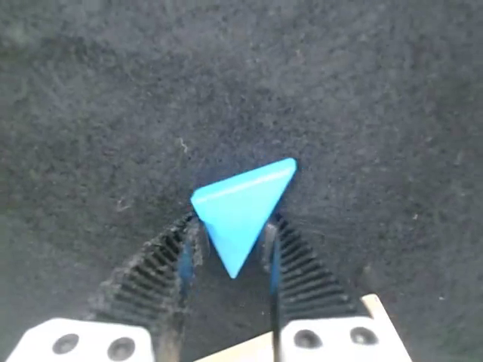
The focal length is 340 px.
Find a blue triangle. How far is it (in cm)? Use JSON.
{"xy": [235, 207], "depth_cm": 11.5}
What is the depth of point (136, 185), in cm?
12.4
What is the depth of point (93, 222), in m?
0.13
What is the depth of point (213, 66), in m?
0.11
